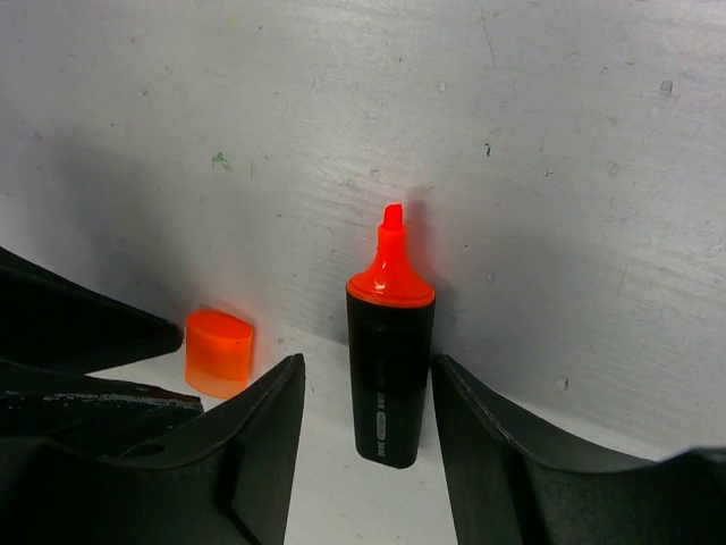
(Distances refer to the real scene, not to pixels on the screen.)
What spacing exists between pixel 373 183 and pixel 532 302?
5.8 centimetres

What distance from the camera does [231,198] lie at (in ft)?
0.496

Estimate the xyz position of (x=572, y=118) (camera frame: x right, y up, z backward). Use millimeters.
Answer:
(48, 39, -107)

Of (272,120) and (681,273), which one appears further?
(272,120)

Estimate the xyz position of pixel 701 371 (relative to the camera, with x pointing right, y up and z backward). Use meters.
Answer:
(0.091, -0.025, -0.121)

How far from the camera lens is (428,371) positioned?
0.147m

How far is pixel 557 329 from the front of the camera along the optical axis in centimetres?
13.1

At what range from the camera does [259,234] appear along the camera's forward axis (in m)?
0.153

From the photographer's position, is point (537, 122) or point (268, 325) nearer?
point (537, 122)

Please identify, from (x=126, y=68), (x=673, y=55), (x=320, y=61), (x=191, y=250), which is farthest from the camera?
(x=191, y=250)

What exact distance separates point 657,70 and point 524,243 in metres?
0.049

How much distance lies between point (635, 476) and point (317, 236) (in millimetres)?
117

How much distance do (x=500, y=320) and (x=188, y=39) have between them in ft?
0.415

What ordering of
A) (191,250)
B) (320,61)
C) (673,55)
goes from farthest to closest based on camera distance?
(191,250), (320,61), (673,55)

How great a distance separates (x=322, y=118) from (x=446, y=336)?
0.077 m

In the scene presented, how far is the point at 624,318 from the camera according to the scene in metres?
0.122

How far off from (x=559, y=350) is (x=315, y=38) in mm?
113

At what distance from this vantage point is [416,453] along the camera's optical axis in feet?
0.540

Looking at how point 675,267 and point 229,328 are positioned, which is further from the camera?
point 229,328

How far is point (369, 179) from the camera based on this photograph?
131mm

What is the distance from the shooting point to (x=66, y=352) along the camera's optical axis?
164mm

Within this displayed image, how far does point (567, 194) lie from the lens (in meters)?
0.114

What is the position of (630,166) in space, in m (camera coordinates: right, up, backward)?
(0.062, 0.027, -0.107)
